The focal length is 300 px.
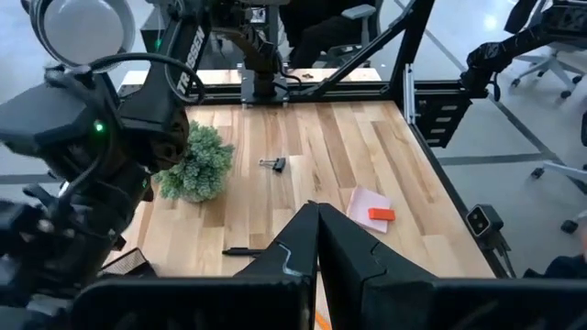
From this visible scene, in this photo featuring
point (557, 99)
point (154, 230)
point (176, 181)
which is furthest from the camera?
point (557, 99)

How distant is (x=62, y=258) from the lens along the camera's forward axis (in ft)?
0.698

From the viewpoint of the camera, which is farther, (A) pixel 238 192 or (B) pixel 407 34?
(B) pixel 407 34

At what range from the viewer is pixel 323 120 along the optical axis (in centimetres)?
75.9

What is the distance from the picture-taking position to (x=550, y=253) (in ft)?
4.857

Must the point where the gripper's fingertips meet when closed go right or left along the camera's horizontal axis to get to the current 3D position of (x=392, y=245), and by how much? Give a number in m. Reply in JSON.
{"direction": "right", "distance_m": 0.159}

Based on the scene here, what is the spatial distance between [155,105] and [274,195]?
35.0 centimetres

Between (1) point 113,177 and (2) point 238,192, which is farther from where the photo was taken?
(2) point 238,192

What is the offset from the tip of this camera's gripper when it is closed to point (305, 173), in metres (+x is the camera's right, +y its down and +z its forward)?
(0.012, -0.007, 0.518)

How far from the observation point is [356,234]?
0.078 metres

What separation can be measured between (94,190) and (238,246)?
311 millimetres

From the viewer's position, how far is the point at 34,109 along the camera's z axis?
0.670ft

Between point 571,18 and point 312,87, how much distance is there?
573 mm

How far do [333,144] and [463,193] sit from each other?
1.369 metres

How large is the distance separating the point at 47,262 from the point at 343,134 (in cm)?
61.1

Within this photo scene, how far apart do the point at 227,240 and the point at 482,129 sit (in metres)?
2.227

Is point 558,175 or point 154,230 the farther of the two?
point 558,175

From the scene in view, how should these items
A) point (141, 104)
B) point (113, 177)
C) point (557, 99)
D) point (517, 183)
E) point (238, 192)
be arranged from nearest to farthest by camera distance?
1. point (113, 177)
2. point (141, 104)
3. point (238, 192)
4. point (517, 183)
5. point (557, 99)

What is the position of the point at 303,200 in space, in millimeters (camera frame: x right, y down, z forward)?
(15, 63, 579)

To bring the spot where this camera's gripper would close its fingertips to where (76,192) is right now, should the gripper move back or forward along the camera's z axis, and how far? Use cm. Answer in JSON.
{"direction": "forward", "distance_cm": 10.6}

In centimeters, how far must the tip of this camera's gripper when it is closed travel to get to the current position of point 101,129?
19.3

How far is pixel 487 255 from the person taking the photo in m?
0.511

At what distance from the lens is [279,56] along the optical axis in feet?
2.316

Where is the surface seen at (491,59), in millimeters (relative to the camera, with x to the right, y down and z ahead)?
(530, -295, 797)

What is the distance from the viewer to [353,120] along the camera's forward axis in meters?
0.764

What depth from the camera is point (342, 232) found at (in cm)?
8.0

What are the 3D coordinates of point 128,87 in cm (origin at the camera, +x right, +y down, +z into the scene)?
(-44.3, -21.3, 78.4)
